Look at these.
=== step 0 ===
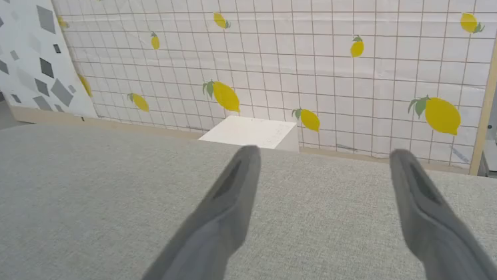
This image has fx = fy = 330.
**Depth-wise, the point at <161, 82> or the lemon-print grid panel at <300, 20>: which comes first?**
the lemon-print grid panel at <300, 20>

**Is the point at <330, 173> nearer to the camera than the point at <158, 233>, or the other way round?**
the point at <158, 233>

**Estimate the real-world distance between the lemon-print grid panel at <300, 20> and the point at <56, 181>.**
59.7cm

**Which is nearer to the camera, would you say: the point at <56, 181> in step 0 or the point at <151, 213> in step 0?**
the point at <151, 213> in step 0

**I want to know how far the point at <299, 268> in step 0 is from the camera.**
21.2cm

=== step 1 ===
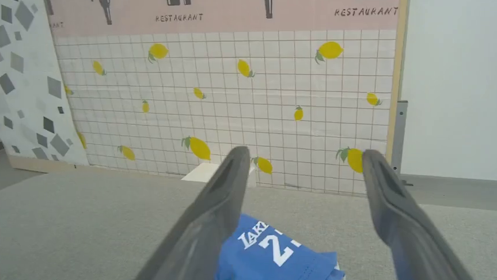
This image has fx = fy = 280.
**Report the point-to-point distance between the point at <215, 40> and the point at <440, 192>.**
97.7cm

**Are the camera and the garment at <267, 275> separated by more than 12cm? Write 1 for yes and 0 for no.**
1

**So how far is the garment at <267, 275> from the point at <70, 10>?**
124.5cm

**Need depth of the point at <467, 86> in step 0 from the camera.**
63.3cm

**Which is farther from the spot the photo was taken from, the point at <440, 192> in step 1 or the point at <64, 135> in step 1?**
the point at <64, 135> in step 1

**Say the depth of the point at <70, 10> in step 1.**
111.7cm

